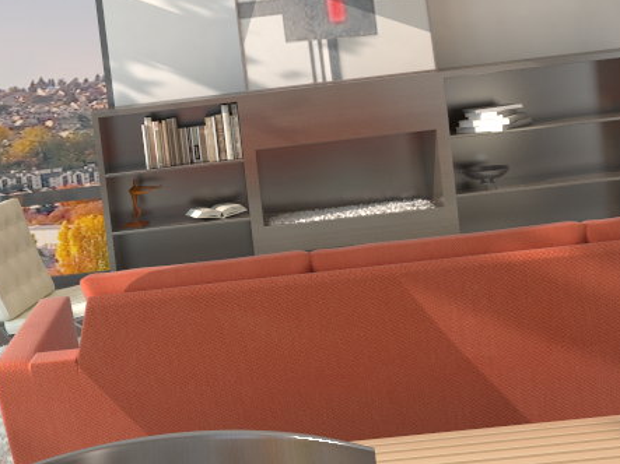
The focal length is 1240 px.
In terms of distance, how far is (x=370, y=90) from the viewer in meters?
7.58

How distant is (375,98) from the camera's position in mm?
7592

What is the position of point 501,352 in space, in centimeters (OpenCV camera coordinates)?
(52, 33, 358)

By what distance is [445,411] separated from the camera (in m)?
3.63

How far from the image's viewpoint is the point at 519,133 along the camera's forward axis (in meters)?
8.23

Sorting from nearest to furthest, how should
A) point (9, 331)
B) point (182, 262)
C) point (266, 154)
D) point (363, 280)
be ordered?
point (363, 280)
point (9, 331)
point (266, 154)
point (182, 262)

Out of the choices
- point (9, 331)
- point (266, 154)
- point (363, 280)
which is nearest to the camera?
point (363, 280)

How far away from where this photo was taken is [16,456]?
356cm

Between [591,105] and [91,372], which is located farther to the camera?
[591,105]

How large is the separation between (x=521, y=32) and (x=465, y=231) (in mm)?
1351

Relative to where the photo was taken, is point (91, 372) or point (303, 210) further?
point (303, 210)

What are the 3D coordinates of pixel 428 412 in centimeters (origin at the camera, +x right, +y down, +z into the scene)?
(33, 51, 363)

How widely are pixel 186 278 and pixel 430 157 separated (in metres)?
4.34

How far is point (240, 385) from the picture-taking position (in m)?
3.54

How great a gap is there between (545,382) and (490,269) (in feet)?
1.24

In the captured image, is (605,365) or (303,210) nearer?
(605,365)

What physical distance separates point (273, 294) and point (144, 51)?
4.94 m

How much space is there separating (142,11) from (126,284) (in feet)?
16.0

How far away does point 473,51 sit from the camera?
27.2ft

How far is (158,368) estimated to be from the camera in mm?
3503

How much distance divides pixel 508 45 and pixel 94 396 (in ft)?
17.7

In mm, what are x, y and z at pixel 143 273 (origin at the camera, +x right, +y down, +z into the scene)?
(-473, 118, 3521)

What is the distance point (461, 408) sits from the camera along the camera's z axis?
3.63 m
